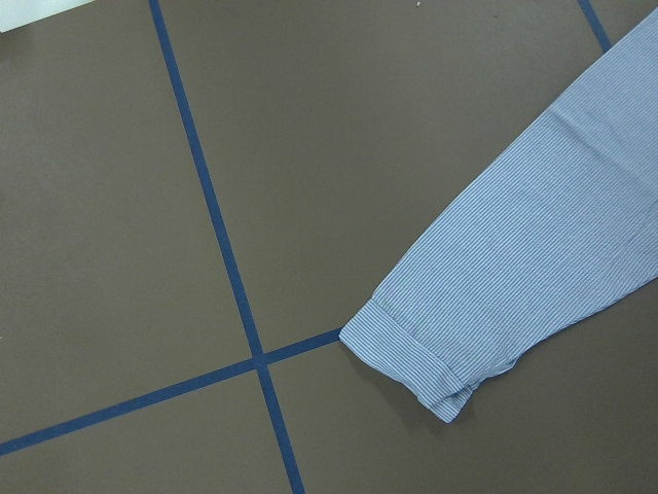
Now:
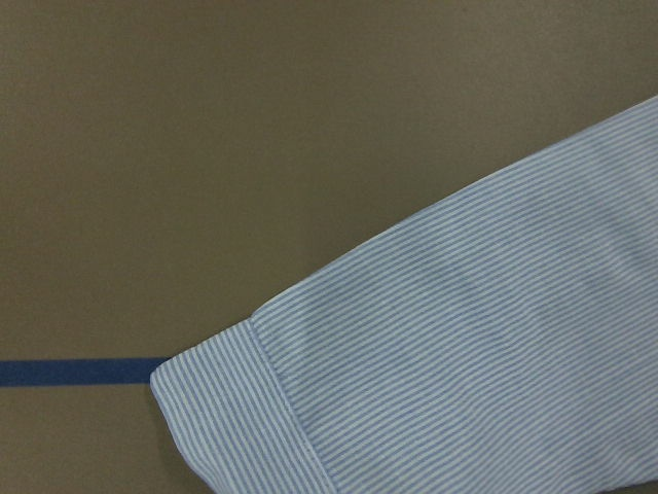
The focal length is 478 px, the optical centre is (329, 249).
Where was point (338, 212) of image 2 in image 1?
[393, 239]
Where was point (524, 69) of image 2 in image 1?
[455, 142]
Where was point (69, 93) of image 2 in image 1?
[264, 231]
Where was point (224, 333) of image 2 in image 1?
[363, 308]
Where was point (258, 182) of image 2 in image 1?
[353, 239]
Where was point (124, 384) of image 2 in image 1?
[329, 343]
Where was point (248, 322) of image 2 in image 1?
[371, 299]
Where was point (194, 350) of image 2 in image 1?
[353, 319]
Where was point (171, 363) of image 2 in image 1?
[346, 327]
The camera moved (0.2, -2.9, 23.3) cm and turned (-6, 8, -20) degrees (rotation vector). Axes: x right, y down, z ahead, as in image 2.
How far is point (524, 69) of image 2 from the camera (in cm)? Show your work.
Match in image 1: (455, 142)
Lens distortion: small
Without the rotation = (455, 142) rotated by (6, -8, 20) degrees = (426, 132)
Shift in x = 426 - 524 = -98 px
Pixels from centre = 426 - 329 = 97 px
Depth = (focal length * move right - pixels from centre * move ahead) / shift = (478 * 0.2 - 97 * 23.3) / (-98) = (95.6 - 2260.1) / (-98) = -2164.5 / (-98) = 22.1 cm
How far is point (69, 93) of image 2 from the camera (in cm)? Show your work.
Match in image 1: (264, 231)
Lens distortion: small
Without the rotation = (264, 231) rotated by (6, -8, 20) degrees = (214, 146)
Shift in x = 214 - 69 = 145 px
Pixels from centre = 214 - 329 = -115 px
Depth = (focal length * move right - pixels from centre * move ahead) / shift = (478 * 0.2 - (-115) * 23.3) / 145 = (95.6 - (-2679.5)) / 145 = 2775.1 / 145 = 19.1 cm
